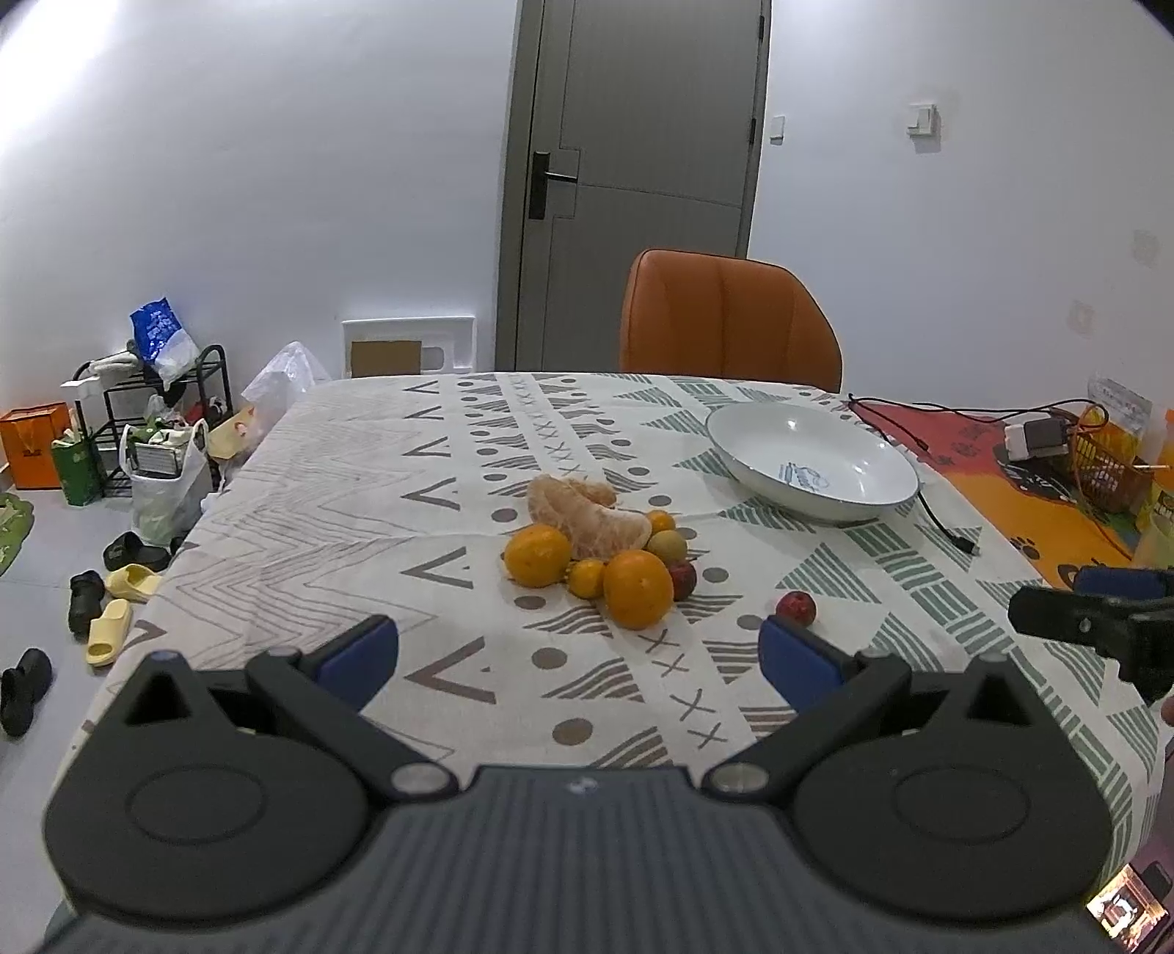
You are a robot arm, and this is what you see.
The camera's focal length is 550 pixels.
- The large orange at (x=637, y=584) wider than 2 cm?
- yes
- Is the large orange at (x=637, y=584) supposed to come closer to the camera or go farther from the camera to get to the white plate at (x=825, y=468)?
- farther
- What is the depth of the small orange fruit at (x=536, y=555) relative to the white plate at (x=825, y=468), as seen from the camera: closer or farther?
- closer
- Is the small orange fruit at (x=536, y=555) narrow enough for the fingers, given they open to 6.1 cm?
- yes
